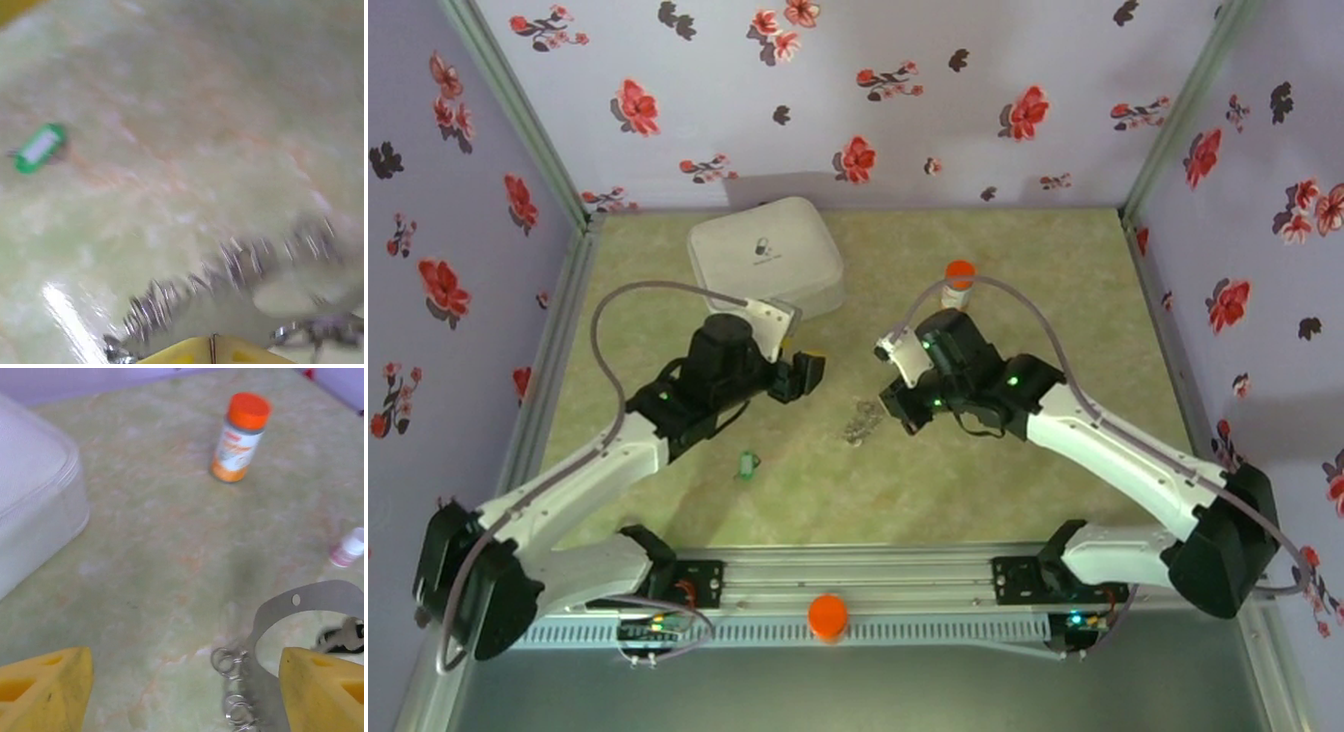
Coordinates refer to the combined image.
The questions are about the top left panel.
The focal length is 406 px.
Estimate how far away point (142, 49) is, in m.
0.338
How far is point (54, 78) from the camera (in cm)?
34.8
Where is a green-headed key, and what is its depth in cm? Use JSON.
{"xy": [38, 146], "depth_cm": 32.5}
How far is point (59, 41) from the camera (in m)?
0.358
